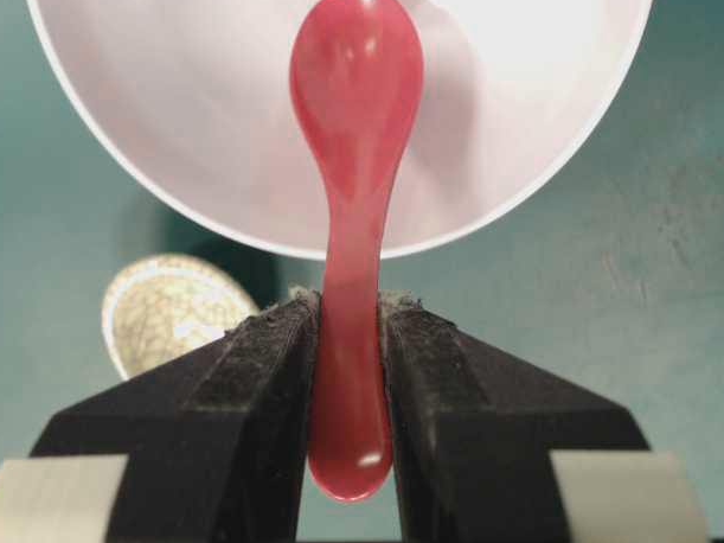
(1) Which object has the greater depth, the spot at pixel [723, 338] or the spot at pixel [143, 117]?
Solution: The spot at pixel [723, 338].
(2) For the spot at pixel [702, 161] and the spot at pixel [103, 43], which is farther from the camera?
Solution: The spot at pixel [702, 161].
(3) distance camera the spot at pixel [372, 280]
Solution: 6 inches.
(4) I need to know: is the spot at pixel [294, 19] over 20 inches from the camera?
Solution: Nope.
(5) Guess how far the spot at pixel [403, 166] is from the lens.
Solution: 9 inches.
